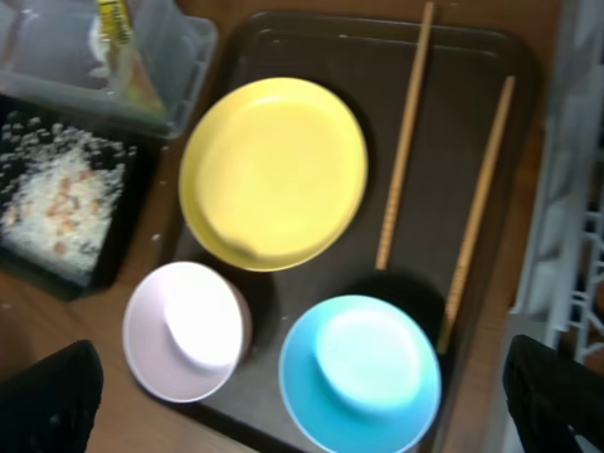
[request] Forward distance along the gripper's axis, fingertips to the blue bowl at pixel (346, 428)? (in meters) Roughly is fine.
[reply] 0.16 m
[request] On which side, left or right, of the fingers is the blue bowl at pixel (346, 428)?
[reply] right
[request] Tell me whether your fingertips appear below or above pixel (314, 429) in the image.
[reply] above
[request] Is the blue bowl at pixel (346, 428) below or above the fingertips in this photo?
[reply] below
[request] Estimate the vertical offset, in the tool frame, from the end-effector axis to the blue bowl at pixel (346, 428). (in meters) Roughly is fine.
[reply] 0.21 m down
